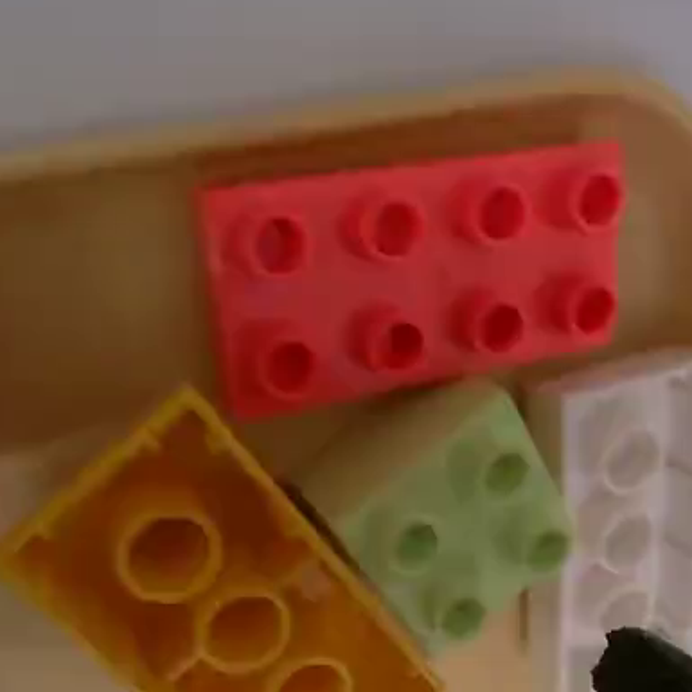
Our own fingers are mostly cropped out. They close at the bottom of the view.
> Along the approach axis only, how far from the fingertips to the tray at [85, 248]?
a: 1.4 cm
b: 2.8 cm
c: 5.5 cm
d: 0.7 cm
b
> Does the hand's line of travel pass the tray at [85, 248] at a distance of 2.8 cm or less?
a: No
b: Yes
a
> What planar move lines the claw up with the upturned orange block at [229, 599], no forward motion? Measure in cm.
left by 0.5 cm / up by 0.9 cm
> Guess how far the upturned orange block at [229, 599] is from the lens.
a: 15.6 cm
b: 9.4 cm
b
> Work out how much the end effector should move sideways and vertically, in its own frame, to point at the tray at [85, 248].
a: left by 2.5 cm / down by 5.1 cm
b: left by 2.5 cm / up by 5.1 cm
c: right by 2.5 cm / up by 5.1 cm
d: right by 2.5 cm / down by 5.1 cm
b
